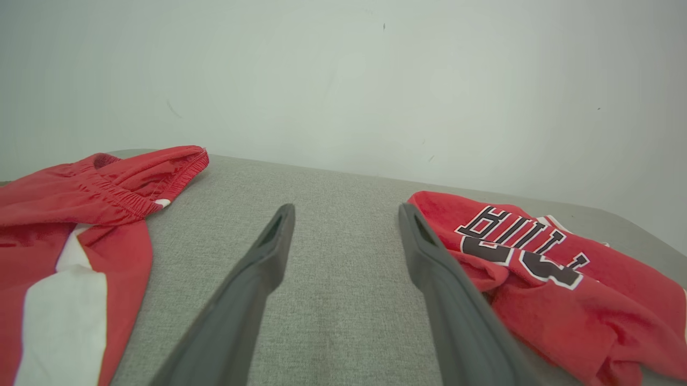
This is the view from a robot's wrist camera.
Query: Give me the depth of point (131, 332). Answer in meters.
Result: I'd estimate 0.158 m.
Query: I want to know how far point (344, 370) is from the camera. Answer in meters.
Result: It's 0.159 m away.
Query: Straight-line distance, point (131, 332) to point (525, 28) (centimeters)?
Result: 73.8 cm or so.
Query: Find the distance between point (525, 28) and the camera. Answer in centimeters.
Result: Estimated at 50.9 cm.
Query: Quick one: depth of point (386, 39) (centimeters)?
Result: Roughly 49.9 cm from the viewpoint.
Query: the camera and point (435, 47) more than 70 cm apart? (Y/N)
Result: N
